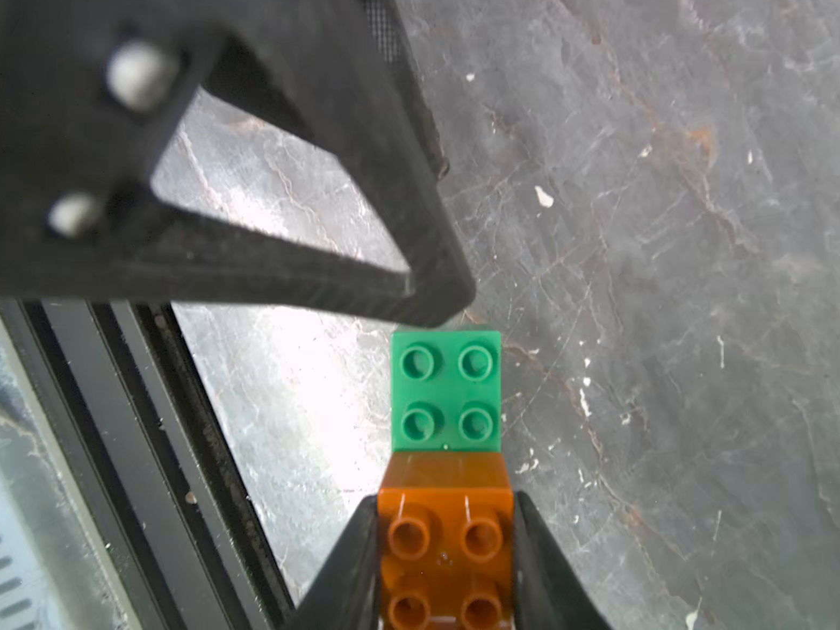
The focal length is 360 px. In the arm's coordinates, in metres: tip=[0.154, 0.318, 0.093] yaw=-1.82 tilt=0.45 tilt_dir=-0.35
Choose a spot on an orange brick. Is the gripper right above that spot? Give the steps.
Orange brick: at (448, 543)
Spot straight below the gripper: (445, 512)
Offset right in the picture ≈ 0.001 m
Offset up in the picture ≈ 0.000 m
Picture right, in the arm's axes = (cos(yaw), sin(yaw)) = (cos(-1.82), sin(-1.82)) = (-0.247, -0.969)
Picture up, in the arm's axes = (-sin(yaw), cos(yaw)) = (0.969, -0.247)
Move = offset right × picture right + offset up × picture up = 0.001 × (-0.247, -0.969) + 0.000 × (0.969, -0.247) = (0.000, -0.001) m
Goal = tip + move = (0.154, 0.318) + (0.000, -0.001) = (0.154, 0.317) m
Distance to move = √(0.000² + (-0.001)²) = 0.001 m
Lined up (within 0.02 m)? 0.001 < 0.02, so yes
